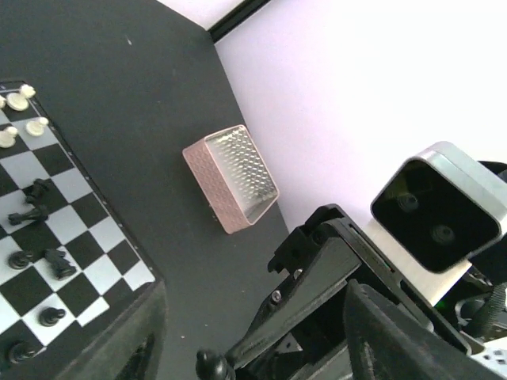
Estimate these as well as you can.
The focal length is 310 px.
Query: In which lateral direction, left or right, does the black pawn at (x=50, y=316) sit relative to the gripper?
Result: left
Query: If the hand keeps moving straight where it points, how far until the fingertips are level with the board at (x=83, y=229) (centimeters)? Leave out the unit.
Result: 19.9
Query: What's the camera depth reading for the black pawn at (x=50, y=316) (centimeters)? Leave out the unit.
Result: 26.2
Query: Could you tell me how far to the left or right the board at (x=83, y=229) is from the fingers (centimeters)? Leave out the unit. Positive means left.
Result: 18.3
